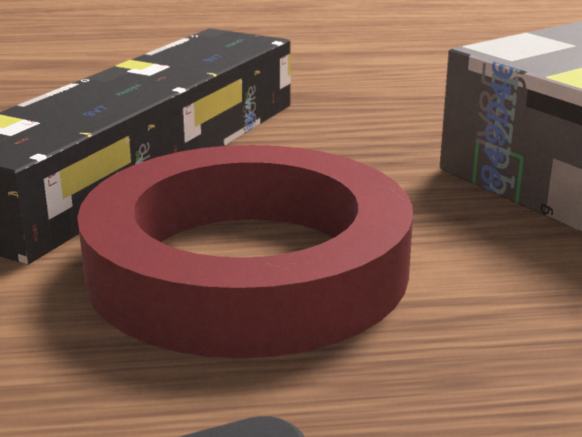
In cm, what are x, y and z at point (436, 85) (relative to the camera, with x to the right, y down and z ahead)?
(8.2, -7.5, 50.9)

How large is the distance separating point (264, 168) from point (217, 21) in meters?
0.33

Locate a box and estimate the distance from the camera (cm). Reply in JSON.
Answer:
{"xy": [129, 127], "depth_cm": 35.4}

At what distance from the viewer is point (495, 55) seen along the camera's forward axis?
1.196 feet

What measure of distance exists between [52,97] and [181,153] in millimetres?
65

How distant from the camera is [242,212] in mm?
351

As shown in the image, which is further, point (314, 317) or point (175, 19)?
point (175, 19)

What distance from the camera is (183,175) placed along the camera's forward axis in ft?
1.10

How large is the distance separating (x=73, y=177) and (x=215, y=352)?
0.10 meters

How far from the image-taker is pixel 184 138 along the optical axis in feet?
1.28

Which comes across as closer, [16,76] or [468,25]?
[16,76]

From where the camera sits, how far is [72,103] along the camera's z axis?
36.7cm

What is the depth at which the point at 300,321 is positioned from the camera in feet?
0.87

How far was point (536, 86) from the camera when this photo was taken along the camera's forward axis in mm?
342

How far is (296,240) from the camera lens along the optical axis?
33.6 cm

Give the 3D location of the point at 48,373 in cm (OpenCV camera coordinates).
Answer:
(-7.0, 4.5, 26.1)

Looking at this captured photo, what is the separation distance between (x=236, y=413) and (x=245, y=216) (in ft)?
0.39

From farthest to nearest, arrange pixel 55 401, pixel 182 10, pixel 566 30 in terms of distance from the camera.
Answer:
pixel 182 10 > pixel 566 30 > pixel 55 401
